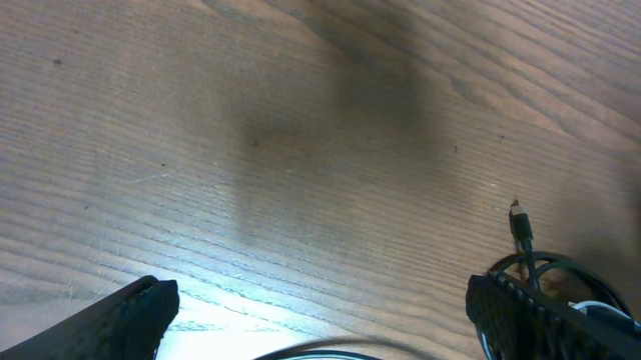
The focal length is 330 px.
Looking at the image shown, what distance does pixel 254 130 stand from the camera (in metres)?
0.204

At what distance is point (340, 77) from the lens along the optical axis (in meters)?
0.214

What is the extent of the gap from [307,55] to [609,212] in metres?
0.257

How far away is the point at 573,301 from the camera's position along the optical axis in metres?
0.240

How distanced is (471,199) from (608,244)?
0.400 ft

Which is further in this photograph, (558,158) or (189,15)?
(558,158)

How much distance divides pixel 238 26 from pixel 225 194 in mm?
106

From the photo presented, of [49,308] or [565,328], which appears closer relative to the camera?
[565,328]

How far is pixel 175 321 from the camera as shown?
19.3 centimetres

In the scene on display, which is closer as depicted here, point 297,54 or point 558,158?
point 297,54

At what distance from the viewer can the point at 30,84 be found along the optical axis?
0.183 meters

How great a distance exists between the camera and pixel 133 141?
0.629ft

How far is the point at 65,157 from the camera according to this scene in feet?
0.608

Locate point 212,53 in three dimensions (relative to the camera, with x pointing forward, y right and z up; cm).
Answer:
(20.1, -6.9, 7.9)

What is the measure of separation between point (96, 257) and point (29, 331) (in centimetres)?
5.2

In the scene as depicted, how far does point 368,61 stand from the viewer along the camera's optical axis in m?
0.218

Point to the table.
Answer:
(300, 120)

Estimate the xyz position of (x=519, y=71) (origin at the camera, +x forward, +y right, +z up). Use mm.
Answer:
(238, 145, 81)
